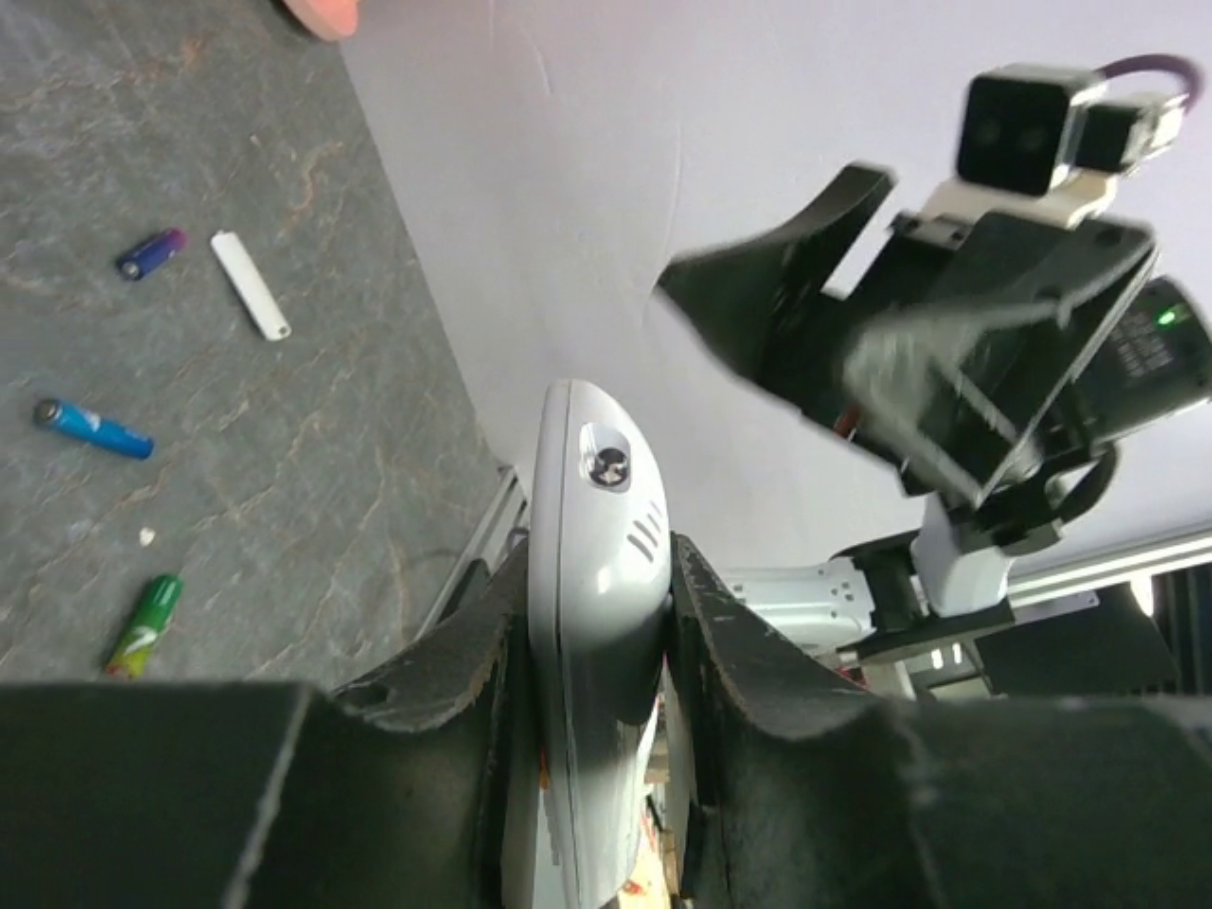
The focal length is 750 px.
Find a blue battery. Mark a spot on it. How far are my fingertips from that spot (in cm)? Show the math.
Where the fingertips would meet: pixel (606, 553), depth ≈ 14.9 cm
Blue battery: pixel (65, 417), depth ≈ 25.7 cm
Forward = object depth - fingertip depth = 25.7 - 14.9 = 10.8 cm
Right of the fingertips ≈ -19.1 cm
Down from the fingertips ≈ -3.3 cm
Straight-line distance = √(forward² + right² + down²) = √(10.8² + (-19.1)² + (-3.3)²) = 22.2 cm
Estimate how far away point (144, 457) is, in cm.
29.1
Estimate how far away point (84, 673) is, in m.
0.247
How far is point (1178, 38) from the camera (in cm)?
64.7
